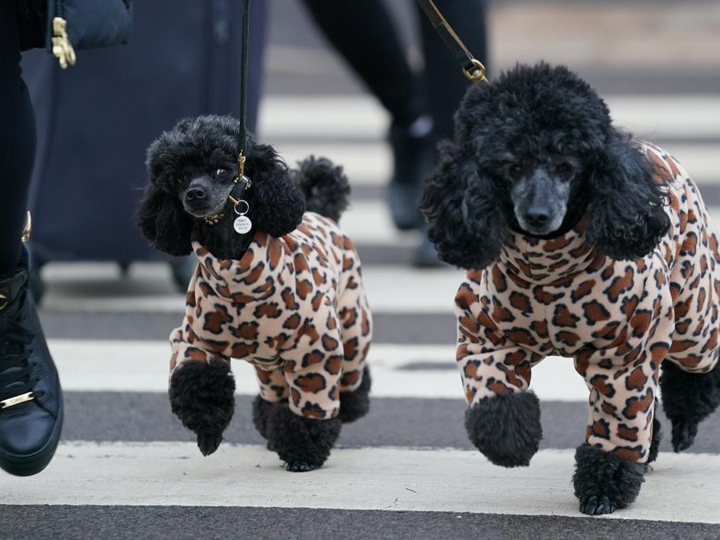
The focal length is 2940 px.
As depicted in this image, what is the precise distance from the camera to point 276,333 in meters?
6.10

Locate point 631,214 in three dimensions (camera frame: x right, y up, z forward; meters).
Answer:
(0.47, 0.10, 5.13)

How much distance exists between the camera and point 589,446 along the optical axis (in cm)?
583

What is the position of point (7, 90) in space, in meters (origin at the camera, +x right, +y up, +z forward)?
(-0.68, 0.34, 5.63)

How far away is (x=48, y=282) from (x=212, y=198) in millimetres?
5052

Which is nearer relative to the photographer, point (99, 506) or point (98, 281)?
point (99, 506)

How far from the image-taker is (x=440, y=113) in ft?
34.6

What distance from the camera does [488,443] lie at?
5.63m

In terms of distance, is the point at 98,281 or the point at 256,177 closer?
the point at 256,177

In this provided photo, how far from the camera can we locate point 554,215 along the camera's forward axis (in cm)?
515

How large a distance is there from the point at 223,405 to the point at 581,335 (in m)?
0.94

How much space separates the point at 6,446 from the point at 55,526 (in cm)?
19

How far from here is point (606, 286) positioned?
5505mm

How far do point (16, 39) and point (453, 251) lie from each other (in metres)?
1.00

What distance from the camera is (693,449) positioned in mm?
6821

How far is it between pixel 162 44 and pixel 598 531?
14.0 ft

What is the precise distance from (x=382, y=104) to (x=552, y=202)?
6.21 m

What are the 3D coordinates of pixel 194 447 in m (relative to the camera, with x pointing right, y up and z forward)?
(-0.39, -0.42, 6.89)

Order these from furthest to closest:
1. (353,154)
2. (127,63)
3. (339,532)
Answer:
(353,154)
(127,63)
(339,532)

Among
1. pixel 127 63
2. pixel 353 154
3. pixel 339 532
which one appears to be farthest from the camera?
pixel 353 154

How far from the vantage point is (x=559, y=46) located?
68.8ft

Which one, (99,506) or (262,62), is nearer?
(99,506)

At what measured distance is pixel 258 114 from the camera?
32.1ft
